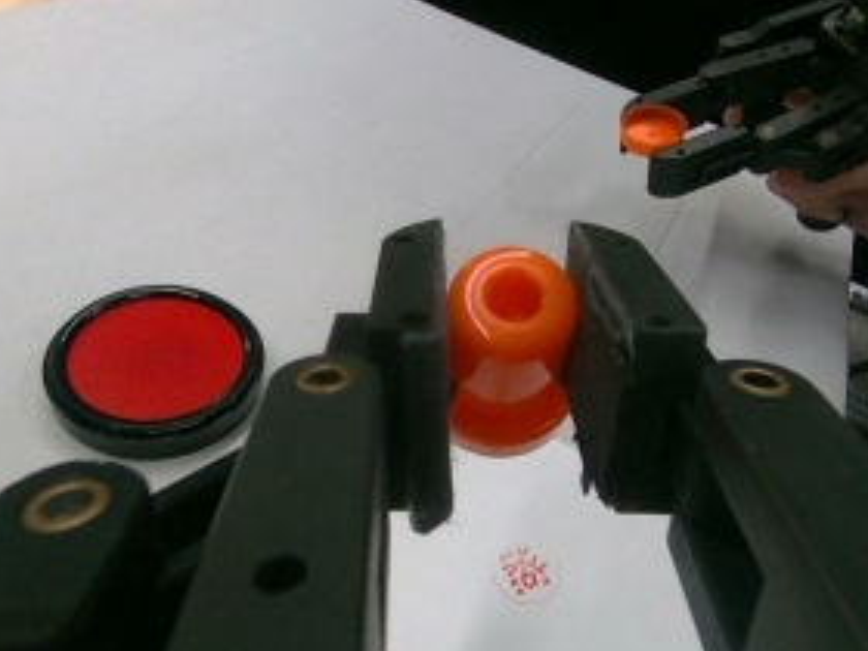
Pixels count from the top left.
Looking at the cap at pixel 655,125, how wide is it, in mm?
Looks like 27 millimetres.

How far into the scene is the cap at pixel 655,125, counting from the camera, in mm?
Its depth is about 282 millimetres.

